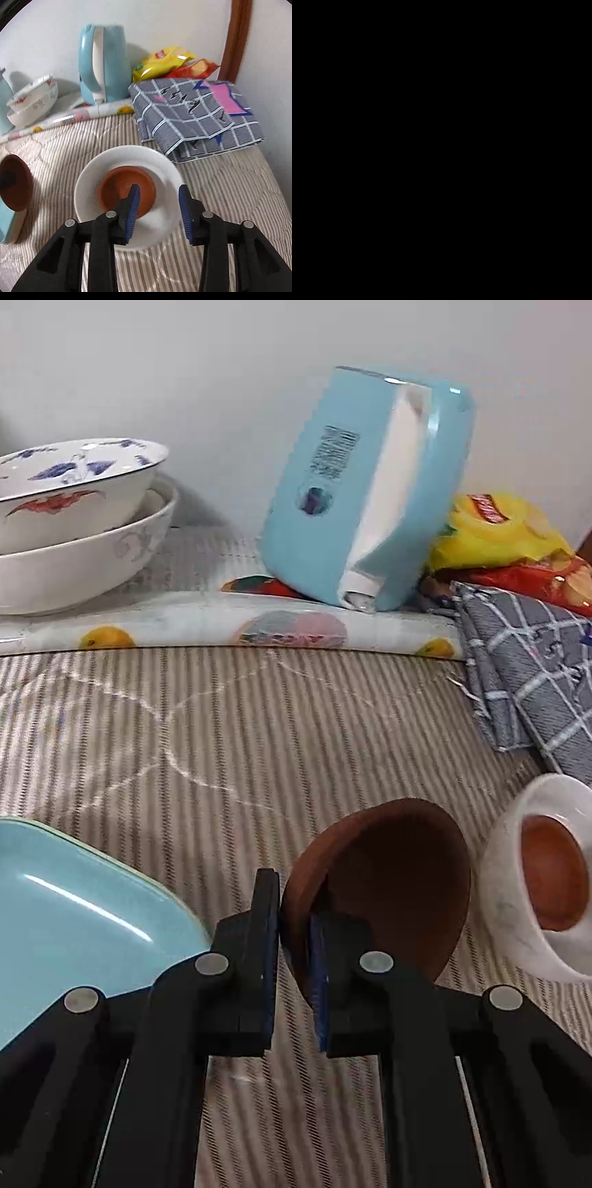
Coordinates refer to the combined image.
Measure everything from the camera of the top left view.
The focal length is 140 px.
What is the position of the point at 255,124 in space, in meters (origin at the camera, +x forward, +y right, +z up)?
(0.232, 0.238, 0.052)

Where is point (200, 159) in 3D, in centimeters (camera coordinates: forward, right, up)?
(23.1, 9.6, -2.3)

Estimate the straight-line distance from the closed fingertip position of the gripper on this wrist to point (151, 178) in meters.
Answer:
0.04

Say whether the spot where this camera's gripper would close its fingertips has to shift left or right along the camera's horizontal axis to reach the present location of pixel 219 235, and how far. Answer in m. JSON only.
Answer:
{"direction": "right", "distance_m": 0.022}

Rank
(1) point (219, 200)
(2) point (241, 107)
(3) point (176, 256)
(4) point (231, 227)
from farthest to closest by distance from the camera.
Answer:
(2) point (241, 107), (1) point (219, 200), (3) point (176, 256), (4) point (231, 227)

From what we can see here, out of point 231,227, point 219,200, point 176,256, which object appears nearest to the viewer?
point 231,227

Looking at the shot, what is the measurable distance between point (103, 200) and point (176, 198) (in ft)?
0.28

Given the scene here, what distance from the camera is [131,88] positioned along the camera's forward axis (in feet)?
0.88

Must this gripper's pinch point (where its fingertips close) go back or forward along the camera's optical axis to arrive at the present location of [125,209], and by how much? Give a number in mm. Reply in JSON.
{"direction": "back", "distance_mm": 47}

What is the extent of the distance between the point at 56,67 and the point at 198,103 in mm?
465

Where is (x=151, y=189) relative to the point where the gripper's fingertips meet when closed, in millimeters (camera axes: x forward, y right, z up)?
(28, -7, -8)

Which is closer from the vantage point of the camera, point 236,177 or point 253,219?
point 253,219

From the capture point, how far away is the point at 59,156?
9.60 inches

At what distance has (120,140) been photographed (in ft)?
0.86

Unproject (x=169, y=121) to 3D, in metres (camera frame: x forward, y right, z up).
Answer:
(0.202, 0.034, 0.037)

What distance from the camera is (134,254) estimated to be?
0.452ft

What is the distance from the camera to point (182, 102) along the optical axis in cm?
26.0

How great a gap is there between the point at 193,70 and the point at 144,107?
0.568 feet

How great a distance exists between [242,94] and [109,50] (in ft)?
1.51

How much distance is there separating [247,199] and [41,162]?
408 mm

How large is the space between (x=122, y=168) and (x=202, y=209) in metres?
0.12

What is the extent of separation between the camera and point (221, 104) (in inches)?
9.99

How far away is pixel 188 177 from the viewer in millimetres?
210

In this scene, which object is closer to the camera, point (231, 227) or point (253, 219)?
point (231, 227)

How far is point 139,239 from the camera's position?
11.6 cm

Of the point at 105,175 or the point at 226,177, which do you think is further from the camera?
the point at 226,177

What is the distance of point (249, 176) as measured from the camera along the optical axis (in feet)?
0.67
